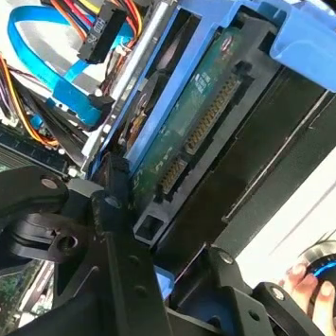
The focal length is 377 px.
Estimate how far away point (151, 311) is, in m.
0.076
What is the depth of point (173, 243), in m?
0.130
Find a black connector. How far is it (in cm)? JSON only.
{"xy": [103, 33], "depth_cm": 15.0}
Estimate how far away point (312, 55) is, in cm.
9.2
